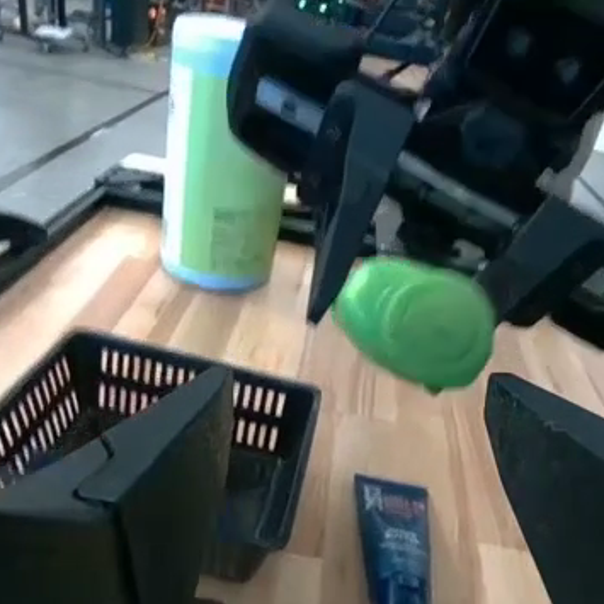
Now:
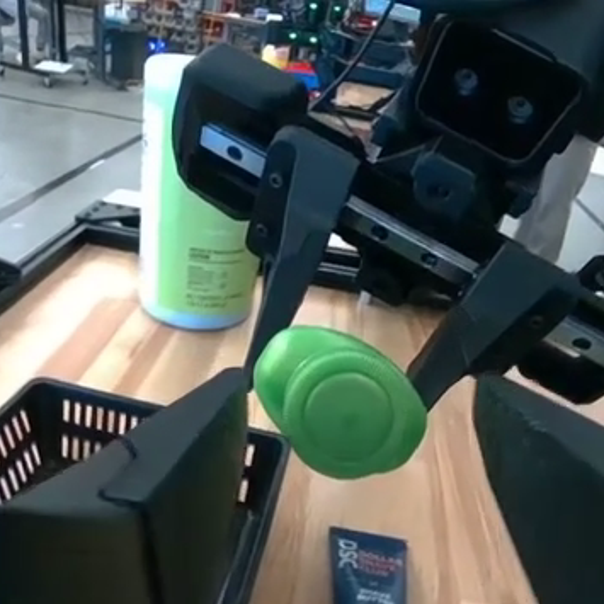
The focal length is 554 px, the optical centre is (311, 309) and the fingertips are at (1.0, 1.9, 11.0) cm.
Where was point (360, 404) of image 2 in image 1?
[449, 317]
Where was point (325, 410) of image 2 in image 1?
[420, 322]
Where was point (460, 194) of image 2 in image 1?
[506, 150]
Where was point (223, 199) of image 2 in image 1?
[276, 152]
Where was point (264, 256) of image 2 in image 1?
[316, 207]
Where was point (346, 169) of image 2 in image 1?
[403, 122]
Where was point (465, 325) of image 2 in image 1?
[511, 270]
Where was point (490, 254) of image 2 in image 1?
[533, 208]
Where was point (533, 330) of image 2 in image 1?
[572, 277]
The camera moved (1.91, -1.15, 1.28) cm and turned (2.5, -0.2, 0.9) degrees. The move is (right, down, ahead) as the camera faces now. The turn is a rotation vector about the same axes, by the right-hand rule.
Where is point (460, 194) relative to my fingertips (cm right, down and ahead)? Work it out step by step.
Same point in image 1: (506, 150)
Lens distortion: small
Without the rotation = (506, 150) rotated by (-2.5, 0.2, -0.9) degrees = (504, 173)
Parallax in x = 504 - 460 = 44 px
Pixels from centre = 504 - 311 = 193 px
Depth = (focal length * move right - pixels from centre * move ahead) / parallax = (554 * 1.91 - 193 * 1.28) / 44 = (1058.14 - 247.04) / 44 = 811.1 / 44 = 18.4 cm
Right of the camera = (x - centre x) * depth / focal length = (460 - 311) * 18.4 / 554 = 4.9 cm
Down from the camera = (y - centre y) * depth / focal length = (194 - 309) * 18.4 / 554 = -3.8 cm
From the fingertips = (right, down, depth) - fingertips = (4.9, -3.8, 18.4) - (1.0, 1.9, 11.0) = (3.9, -5.7, 7.4) cm
Would the fingertips close on that exact spot? no
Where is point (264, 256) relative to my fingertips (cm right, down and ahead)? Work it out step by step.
Same point in image 1: (316, 207)
Lens distortion: small
Without the rotation = (316, 207) rotated by (-2.5, 0.2, -0.9) degrees = (316, 232)
Parallax in x = 316 - 264 = 52 px
Pixels from centre = 316 - 311 = 5 px
Depth = (focal length * move right - pixels from centre * move ahead) / parallax = (554 * 1.91 - 5 * 1.28) / 52 = (1058.14 - 6.4) / 52 = 1051.74 / 52 = 20.2 cm
Right of the camera = (x - centre x) * depth / focal length = (264 - 311) * 20.2 / 554 = -1.7 cm
Down from the camera = (y - centre y) * depth / focal length = (256 - 309) * 20.2 / 554 = -1.9 cm
From the fingertips = (right, down, depth) - fingertips = (-1.7, -1.9, 20.2) - (1.0, 1.9, 11.0) = (-2.7, -3.8, 9.2) cm
Would the fingertips close on that exact spot? no
